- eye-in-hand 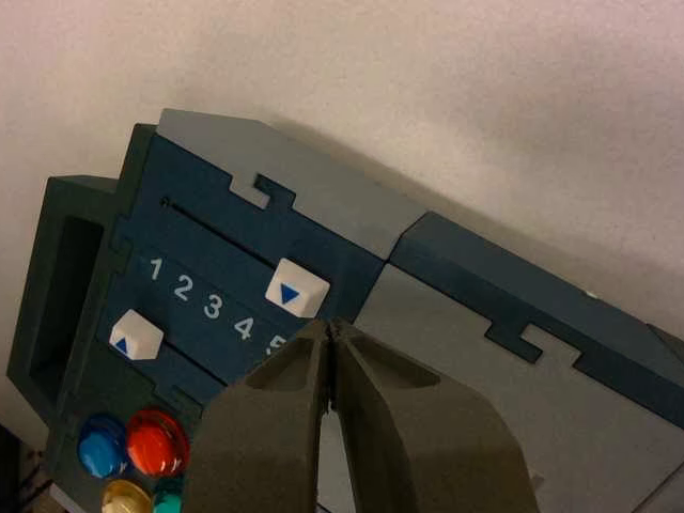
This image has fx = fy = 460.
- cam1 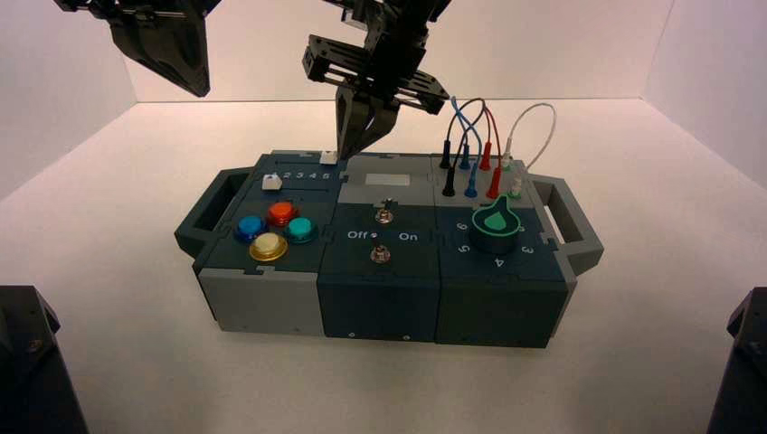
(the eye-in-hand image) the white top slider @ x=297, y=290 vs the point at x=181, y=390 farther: The point at x=181, y=390.
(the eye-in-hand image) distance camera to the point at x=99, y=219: 18 centimeters.
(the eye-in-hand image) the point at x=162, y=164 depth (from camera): 17 centimeters.
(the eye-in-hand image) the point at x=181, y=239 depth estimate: 17 centimeters.
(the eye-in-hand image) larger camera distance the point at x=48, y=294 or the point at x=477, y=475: The point at x=48, y=294.
